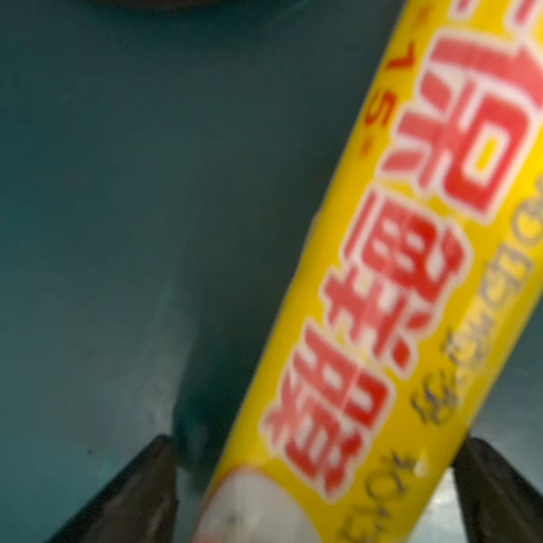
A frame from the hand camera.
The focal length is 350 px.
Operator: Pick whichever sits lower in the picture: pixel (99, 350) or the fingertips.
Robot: The fingertips.
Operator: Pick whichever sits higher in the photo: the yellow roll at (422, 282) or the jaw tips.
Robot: The yellow roll at (422, 282).
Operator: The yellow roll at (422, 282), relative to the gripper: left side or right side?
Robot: Right.
